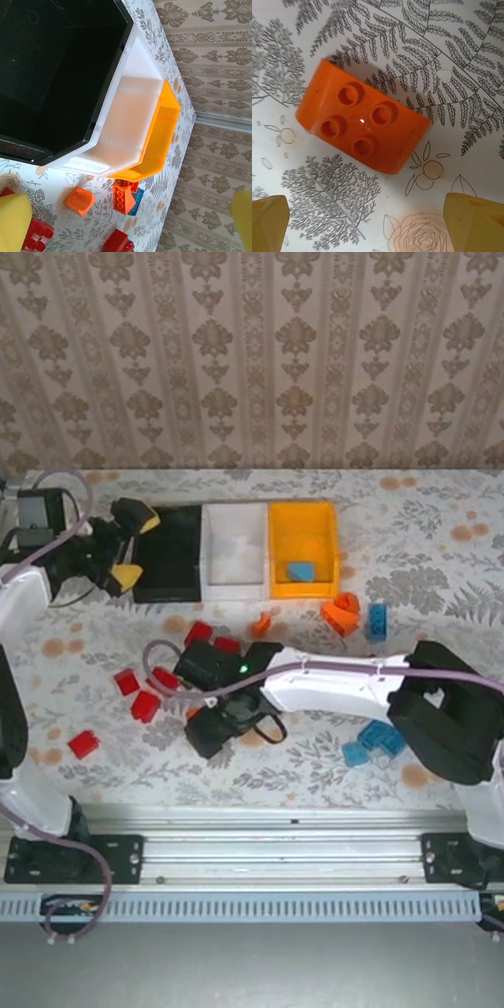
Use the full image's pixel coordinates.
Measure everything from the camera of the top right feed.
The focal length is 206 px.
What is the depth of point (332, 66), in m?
0.088
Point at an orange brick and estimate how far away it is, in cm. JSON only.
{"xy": [362, 126], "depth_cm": 9.0}
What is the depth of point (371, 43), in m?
0.100
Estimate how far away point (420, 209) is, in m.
0.113
